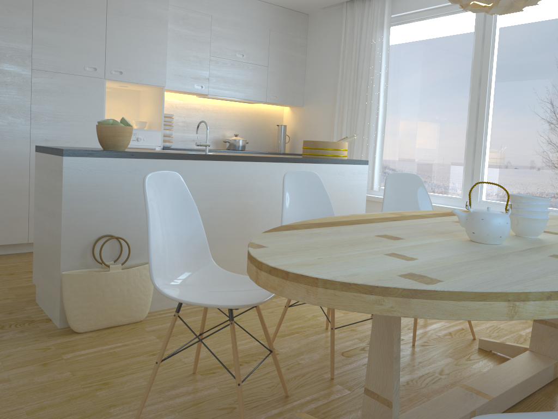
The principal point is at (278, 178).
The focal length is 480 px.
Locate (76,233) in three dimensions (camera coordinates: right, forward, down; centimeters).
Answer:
(-108, 256, 29)

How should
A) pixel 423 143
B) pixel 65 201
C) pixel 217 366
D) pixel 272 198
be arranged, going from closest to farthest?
pixel 217 366, pixel 65 201, pixel 272 198, pixel 423 143

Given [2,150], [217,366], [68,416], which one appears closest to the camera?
[68,416]

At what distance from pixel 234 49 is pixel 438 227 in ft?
13.2

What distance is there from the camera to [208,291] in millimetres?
1879

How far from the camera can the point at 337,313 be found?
3015mm

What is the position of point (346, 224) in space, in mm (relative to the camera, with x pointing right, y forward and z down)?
(268, 1922, 181)

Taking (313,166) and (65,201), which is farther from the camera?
(313,166)

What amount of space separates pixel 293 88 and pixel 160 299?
3.75 meters

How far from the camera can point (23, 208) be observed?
13.2 ft

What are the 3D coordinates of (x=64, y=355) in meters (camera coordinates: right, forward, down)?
(-1.00, 2.25, 0.82)

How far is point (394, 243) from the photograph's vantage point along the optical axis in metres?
1.58

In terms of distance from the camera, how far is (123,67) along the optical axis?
14.6ft

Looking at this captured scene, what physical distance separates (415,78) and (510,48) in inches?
38.6

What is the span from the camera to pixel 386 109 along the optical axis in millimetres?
5124

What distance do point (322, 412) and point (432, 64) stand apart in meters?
3.83

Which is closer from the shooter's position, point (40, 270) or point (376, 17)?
point (40, 270)

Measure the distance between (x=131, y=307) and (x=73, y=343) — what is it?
1.17ft

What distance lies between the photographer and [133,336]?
2.51m

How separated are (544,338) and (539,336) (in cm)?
2

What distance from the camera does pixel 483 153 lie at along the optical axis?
14.4 ft

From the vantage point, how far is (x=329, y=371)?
2.23 m

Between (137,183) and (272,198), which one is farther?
(272,198)
